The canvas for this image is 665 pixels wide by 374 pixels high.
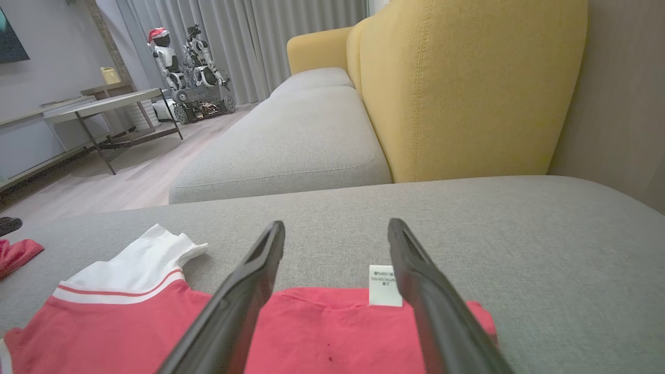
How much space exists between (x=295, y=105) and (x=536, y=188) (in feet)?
2.950

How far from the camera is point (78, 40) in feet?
7.889

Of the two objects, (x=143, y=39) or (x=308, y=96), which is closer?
(x=308, y=96)

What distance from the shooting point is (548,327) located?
0.610ft

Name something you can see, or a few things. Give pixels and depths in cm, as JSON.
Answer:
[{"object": "small white label", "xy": [384, 285], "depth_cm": 21.6}, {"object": "yellow cushion", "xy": [467, 88], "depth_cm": 42.9}]

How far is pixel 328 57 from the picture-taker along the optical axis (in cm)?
247.9

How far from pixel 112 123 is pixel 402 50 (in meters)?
3.379

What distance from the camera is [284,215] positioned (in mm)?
361

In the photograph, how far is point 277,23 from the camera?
120.58 inches

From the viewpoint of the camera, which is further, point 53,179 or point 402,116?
point 53,179

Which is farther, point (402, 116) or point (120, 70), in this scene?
point (120, 70)

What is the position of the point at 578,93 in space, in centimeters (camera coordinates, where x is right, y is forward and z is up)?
(44.1, 44.0, 20.7)

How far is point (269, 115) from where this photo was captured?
0.946 m

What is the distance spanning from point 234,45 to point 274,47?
19.71 inches

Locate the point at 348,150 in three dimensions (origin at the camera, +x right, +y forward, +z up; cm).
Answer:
(3.9, 62.8, 14.0)

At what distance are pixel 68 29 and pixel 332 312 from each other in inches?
149.11

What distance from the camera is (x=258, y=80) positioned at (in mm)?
3396

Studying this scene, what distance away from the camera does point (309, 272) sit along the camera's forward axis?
0.257 m
